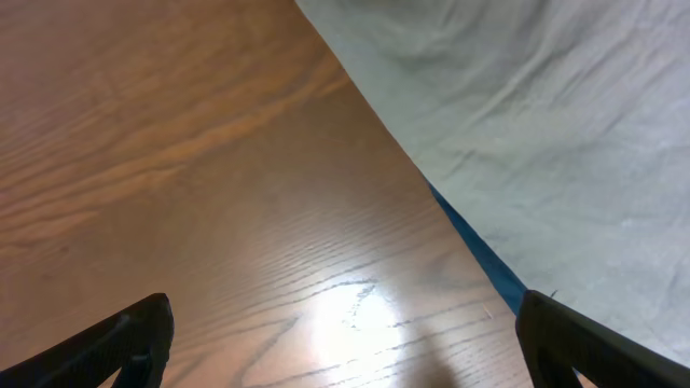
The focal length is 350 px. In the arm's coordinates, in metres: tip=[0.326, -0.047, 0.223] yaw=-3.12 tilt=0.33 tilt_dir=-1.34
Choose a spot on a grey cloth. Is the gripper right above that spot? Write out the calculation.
Grey cloth: at (525, 92)
Spot straight below the gripper: (360, 204)
Error right in the picture ≈ 0.139 m
Error up in the picture ≈ 0.101 m
Picture right, in the arm's axes = (cos(yaw), sin(yaw)) = (cos(-3.12), sin(-3.12)) = (-1.000, -0.022)
Picture up, in the arm's axes = (-sin(yaw), cos(yaw)) = (0.022, -1.000)
Move = error right × picture right + error up × picture up = 0.139 × (-1.000, -0.022) + 0.101 × (0.022, -1.000) = (-0.137, -0.104) m
Goal = tip + move = (0.326, -0.047) + (-0.137, -0.104) = (0.189, -0.151) m
Distance to move = √((-0.137)² + (-0.104)²) = 0.172 m
Lined up (within 0.02 m)? 0.172 ≥ 0.02, so no
